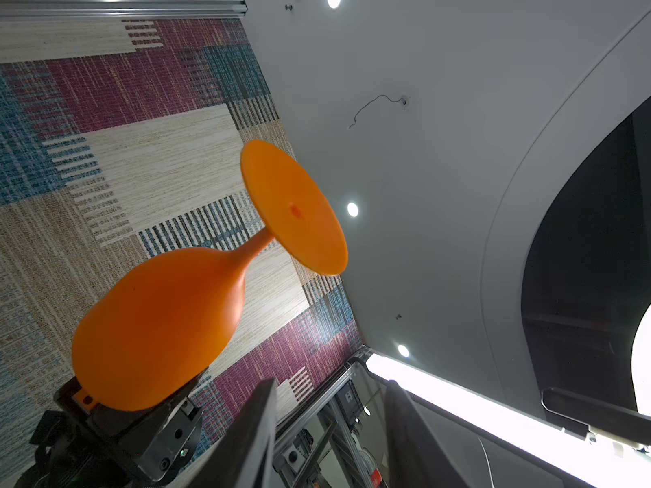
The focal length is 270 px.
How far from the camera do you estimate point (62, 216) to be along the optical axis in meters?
0.522

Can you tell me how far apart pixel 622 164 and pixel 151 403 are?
1914 mm

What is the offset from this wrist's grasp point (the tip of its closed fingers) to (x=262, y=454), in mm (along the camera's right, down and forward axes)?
(-17, 0, -28)

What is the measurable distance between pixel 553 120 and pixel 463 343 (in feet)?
5.062

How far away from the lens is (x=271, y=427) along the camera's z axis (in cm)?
7.3

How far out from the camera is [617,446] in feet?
1.308

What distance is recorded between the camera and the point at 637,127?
122.3 centimetres

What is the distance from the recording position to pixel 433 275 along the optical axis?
2039 mm

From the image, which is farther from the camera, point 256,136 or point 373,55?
point 373,55

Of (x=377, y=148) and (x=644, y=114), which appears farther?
(x=377, y=148)

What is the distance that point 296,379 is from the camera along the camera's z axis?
0.796 metres

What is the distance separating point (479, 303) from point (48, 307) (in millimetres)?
2064

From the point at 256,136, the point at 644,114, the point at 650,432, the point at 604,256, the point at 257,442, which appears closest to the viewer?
the point at 257,442

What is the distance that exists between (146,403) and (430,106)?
174.3 cm

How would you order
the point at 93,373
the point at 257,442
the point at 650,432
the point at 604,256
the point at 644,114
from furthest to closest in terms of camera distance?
the point at 604,256 > the point at 644,114 > the point at 650,432 > the point at 93,373 > the point at 257,442

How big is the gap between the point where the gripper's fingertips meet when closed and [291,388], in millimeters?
775

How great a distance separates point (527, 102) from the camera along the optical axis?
3.986 feet

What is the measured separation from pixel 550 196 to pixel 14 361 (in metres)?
1.880

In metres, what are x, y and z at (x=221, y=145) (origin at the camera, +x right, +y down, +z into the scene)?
(-0.257, -0.228, 0.676)

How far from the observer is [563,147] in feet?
3.930

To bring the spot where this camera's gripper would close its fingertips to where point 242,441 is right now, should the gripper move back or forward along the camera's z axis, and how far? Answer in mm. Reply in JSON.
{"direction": "back", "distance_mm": 30}

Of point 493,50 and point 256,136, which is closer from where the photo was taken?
point 256,136

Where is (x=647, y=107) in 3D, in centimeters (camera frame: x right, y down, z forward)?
(132.0, -52.4, 107.8)

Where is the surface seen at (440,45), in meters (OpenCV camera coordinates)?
(0.591, -0.956, 1.366)

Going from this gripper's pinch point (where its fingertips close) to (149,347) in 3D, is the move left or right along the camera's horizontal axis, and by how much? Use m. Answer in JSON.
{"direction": "left", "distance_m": 0.104}

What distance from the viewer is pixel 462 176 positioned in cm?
156.6

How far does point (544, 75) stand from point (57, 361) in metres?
1.792
